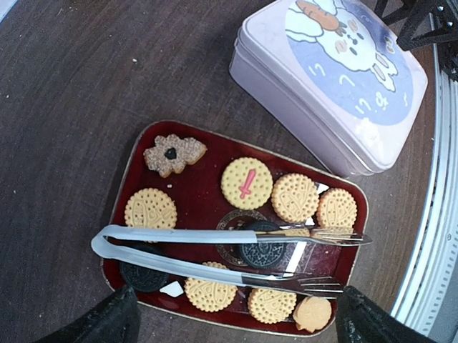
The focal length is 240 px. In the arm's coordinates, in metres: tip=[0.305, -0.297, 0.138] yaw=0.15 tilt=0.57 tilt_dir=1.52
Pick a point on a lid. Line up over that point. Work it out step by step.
Lid: at (334, 53)
Where the gripper would land: (220, 252)
Gap right in the image: about 0.093 m
Gap up in the image: about 0.175 m
Image right, in the arm's axes = (cos(yaw), sin(yaw)) = (cos(0.15), sin(0.15)) = (0.989, 0.149)
Image up, in the arm's axes = (-sin(yaw), cos(yaw)) = (-0.149, 0.989)
Move = gap right * image right + gap up * image up = 0.093 * (0.989, 0.149) + 0.175 * (-0.149, 0.989) = (0.066, 0.187) m
New position = tip + move = (0.305, -0.297) + (0.066, 0.187) = (0.371, -0.110) m
Length of the move = sqrt(0.066^2 + 0.187^2) = 0.198 m
Lined up already (within 0.02 m)? 0.198 >= 0.02, so no
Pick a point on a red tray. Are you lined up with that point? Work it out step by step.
Red tray: at (202, 207)
Where the gripper would land: (220, 252)
Gap right in the image: about -0.017 m
Gap up in the image: about 0.042 m
Image right, in the arm's axes = (cos(yaw), sin(yaw)) = (cos(0.15), sin(0.15)) = (0.989, 0.149)
Image up, in the arm's axes = (-sin(yaw), cos(yaw)) = (-0.149, 0.989)
Move = gap right * image right + gap up * image up = -0.017 * (0.989, 0.149) + 0.042 * (-0.149, 0.989) = (-0.023, 0.039) m
New position = tip + move = (0.305, -0.297) + (-0.023, 0.039) = (0.282, -0.258) m
Length of the move = sqrt((-0.023)^2 + 0.039^2) = 0.045 m
Lined up (within 0.02 m)? 0.045 >= 0.02, so no
